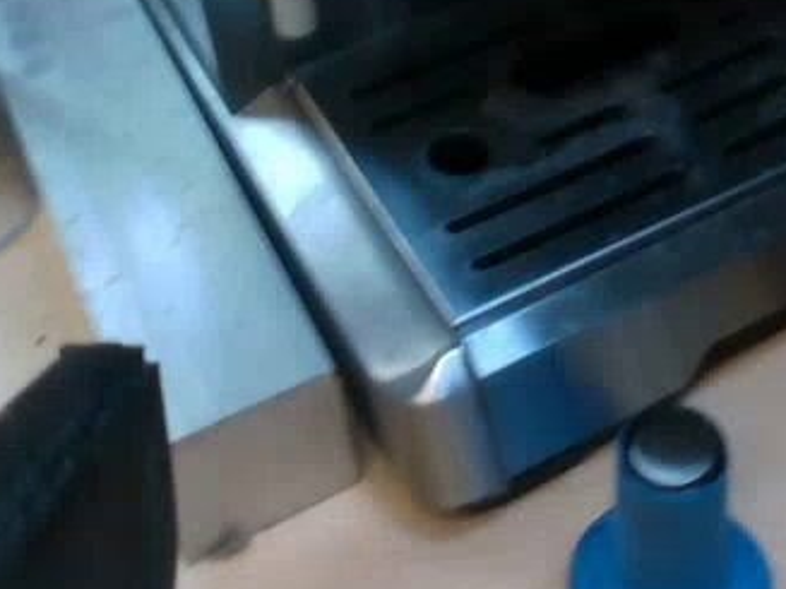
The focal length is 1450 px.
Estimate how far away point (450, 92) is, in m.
0.435
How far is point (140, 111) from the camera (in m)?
0.450
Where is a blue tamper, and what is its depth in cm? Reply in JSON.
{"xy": [671, 578], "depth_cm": 34.0}
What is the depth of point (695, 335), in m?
0.395
